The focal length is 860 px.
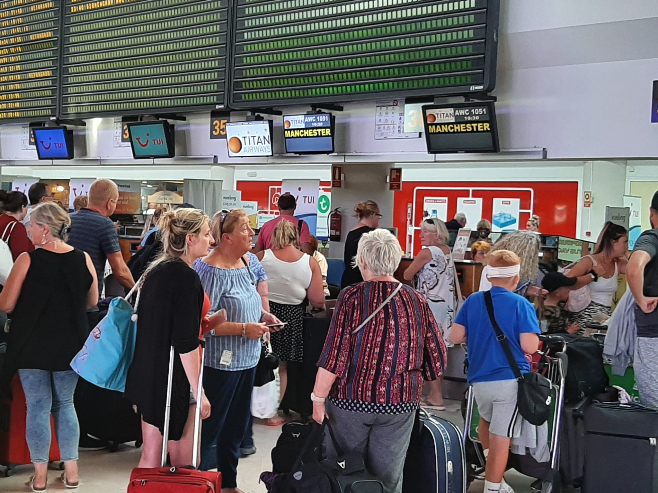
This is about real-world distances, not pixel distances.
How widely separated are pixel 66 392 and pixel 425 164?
159 inches

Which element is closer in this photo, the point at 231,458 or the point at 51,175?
the point at 231,458

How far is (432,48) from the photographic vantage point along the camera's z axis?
6224 millimetres

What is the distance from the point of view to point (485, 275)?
459 cm

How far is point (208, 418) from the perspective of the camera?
418 centimetres

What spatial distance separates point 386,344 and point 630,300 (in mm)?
2354

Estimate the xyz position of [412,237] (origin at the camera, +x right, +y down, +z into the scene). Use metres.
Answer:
(1.28, -0.15, 13.63)

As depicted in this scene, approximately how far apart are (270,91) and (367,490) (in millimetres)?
4317

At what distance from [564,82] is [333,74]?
1.69 metres

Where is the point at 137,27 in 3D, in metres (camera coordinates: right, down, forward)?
(-1.79, -2.05, 7.98)

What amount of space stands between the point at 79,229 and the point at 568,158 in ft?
11.1

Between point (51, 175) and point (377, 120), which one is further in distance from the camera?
point (51, 175)

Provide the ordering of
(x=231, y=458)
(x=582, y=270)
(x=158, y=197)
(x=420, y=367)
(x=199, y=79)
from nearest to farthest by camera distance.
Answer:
(x=420, y=367), (x=231, y=458), (x=582, y=270), (x=199, y=79), (x=158, y=197)

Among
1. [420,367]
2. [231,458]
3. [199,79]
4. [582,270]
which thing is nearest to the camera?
[420,367]

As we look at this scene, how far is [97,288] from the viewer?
4683mm

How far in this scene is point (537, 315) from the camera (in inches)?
254

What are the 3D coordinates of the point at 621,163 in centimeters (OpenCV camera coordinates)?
(378, -107, 1163)

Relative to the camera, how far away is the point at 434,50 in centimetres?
622

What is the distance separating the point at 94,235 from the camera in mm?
5458

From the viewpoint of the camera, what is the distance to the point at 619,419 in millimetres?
4405

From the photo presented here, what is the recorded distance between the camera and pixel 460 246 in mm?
8475

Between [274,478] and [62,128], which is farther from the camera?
[62,128]

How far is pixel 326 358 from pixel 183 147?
5.13m
